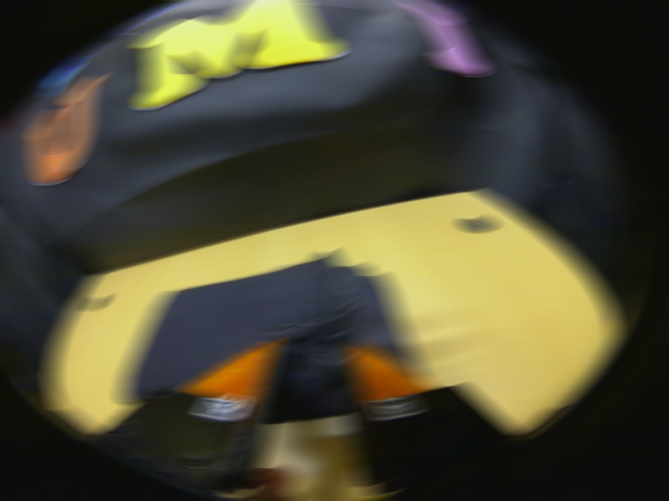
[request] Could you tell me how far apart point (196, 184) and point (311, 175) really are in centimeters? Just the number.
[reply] 19.1
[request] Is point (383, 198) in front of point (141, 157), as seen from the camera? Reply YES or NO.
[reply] NO.
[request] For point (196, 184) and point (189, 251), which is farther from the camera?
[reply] point (189, 251)
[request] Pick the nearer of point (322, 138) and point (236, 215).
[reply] point (322, 138)
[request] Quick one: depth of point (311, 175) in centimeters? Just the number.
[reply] 34.2
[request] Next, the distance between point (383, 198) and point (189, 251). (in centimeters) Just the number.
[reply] 40.3
